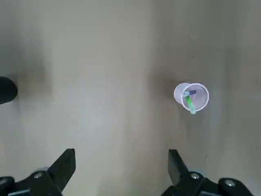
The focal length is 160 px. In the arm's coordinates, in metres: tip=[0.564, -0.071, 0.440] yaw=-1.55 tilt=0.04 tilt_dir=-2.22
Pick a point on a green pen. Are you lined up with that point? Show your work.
Green pen: at (190, 103)
Going straight down, the gripper lands at: (127, 96)
Error right in the picture ≈ 0.205 m
Error up in the picture ≈ -0.014 m
Picture right, in the arm's axes = (cos(yaw), sin(yaw)) = (cos(-1.55), sin(-1.55)) = (0.021, -1.000)
Picture up, in the arm's axes = (-sin(yaw), cos(yaw)) = (1.000, 0.021)
Move = error right · picture right + error up · picture up = 0.205 · (0.021, -1.000) + (-0.014) · (1.000, 0.021) = (-0.010, -0.205) m
Goal = tip + move = (0.564, -0.071) + (-0.010, -0.205) = (0.554, -0.276) m
Length of the move = √((-0.010)² + (-0.205)²) = 0.205 m
Lined up (within 0.02 m)? 0.205 ≥ 0.02, so no
